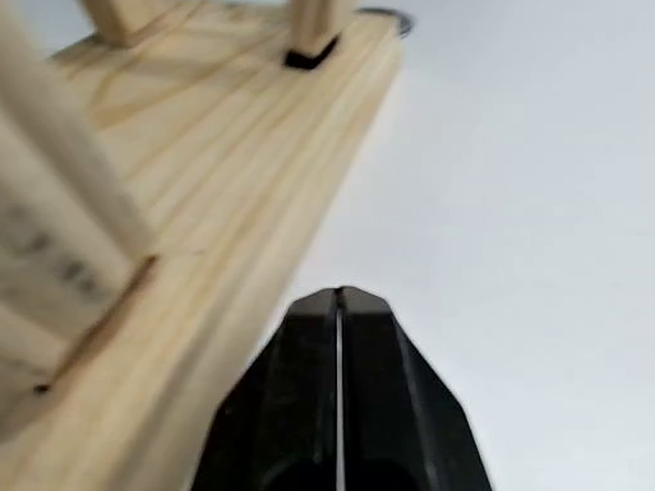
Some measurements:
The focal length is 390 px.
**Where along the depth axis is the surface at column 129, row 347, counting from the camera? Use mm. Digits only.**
90

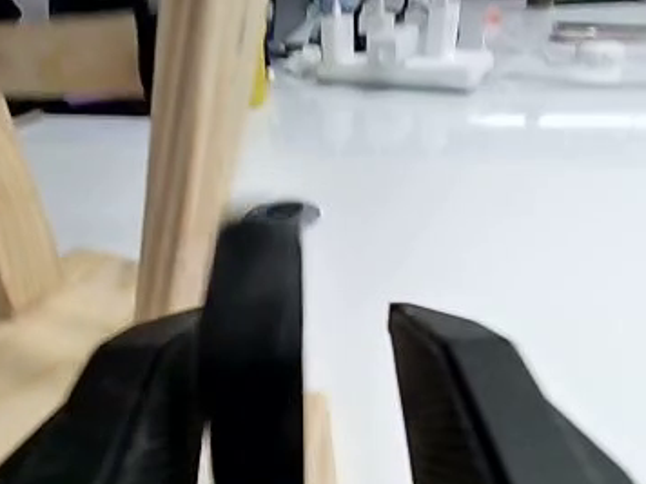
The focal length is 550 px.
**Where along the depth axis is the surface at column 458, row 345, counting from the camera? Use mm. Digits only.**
78

